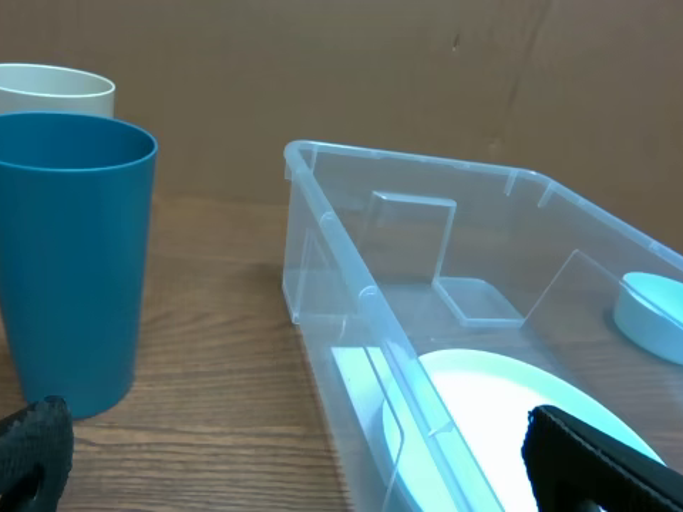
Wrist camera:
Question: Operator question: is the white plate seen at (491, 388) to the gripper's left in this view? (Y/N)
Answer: N

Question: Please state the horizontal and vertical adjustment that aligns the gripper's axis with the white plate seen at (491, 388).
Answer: right 141 mm; down 166 mm

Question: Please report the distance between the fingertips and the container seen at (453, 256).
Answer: 437 mm

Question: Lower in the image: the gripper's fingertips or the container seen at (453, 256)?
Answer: the gripper's fingertips

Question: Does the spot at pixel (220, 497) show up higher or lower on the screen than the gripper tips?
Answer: lower

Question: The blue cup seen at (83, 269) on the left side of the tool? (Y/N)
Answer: Y

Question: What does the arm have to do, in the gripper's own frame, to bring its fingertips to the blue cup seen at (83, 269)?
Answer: left 107 mm; down 33 mm; forward 130 mm

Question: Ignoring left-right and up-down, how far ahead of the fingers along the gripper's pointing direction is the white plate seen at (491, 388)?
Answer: 194 mm

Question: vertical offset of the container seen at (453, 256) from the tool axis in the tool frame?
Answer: down 146 mm

